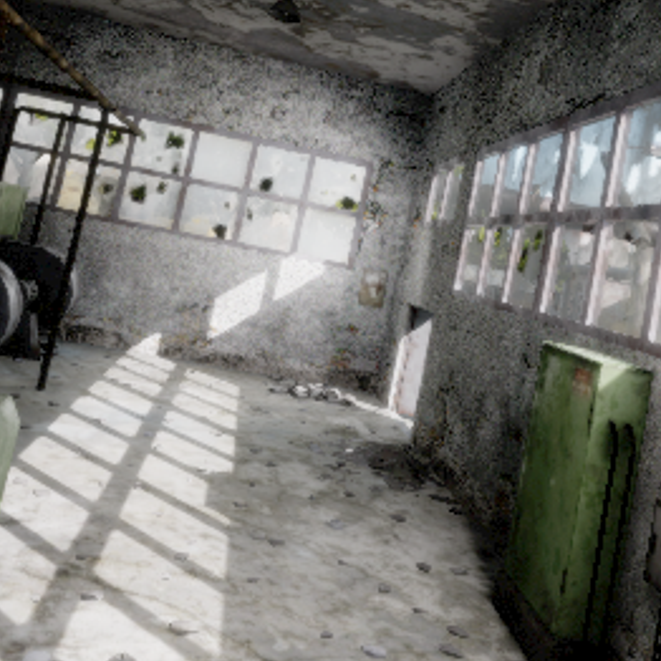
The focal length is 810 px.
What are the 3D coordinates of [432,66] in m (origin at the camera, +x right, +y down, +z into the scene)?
(2.04, -5.29, 15.29)

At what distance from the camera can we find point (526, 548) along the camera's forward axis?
754cm

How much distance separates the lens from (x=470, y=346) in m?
11.8

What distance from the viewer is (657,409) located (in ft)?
21.2

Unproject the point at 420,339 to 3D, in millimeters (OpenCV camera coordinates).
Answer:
(1866, 47, 16687)

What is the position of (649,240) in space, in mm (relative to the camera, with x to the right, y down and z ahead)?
(7572, -2189, 18541)

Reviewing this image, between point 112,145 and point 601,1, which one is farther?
point 112,145

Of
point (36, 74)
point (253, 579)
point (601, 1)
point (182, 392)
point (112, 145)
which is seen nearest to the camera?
point (253, 579)

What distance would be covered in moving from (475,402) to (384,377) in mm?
6603

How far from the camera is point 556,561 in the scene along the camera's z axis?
6.88 metres

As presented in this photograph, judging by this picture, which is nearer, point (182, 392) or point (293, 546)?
point (293, 546)

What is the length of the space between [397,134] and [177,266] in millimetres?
5697

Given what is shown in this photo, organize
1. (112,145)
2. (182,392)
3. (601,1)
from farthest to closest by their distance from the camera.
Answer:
(112,145) → (182,392) → (601,1)

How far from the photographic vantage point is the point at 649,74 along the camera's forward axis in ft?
23.7

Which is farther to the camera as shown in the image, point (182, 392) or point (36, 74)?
point (36, 74)

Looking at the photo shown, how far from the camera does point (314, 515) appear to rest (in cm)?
966

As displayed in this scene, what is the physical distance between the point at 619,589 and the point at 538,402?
1689mm

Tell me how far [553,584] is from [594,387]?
1.60 meters

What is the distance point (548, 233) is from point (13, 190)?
10.7 m

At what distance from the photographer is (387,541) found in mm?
9292

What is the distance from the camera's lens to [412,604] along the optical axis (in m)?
7.79

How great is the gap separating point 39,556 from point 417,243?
10.8 metres

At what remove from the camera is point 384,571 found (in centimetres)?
843
